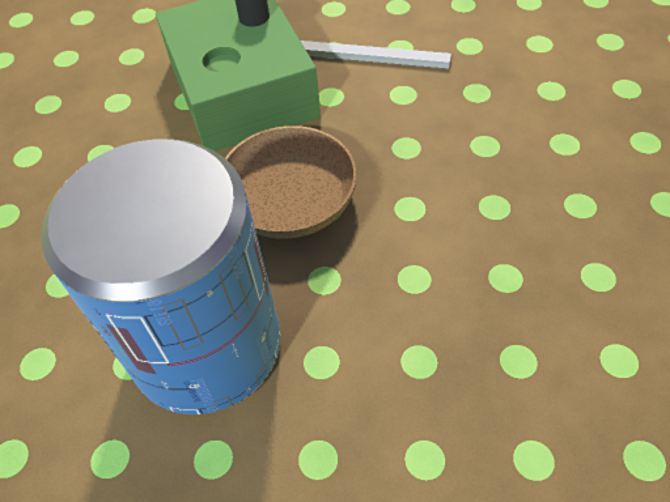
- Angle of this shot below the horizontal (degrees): 55°
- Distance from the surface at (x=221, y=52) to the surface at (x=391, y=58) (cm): 11.3 cm
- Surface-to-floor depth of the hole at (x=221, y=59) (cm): 0.6 cm
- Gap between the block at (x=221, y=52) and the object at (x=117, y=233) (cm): 9.4 cm
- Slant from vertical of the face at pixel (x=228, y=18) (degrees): 90°
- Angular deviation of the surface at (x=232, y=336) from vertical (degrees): 0°
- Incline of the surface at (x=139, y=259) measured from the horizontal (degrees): 0°
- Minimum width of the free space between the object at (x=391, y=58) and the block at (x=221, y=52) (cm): 0.4 cm
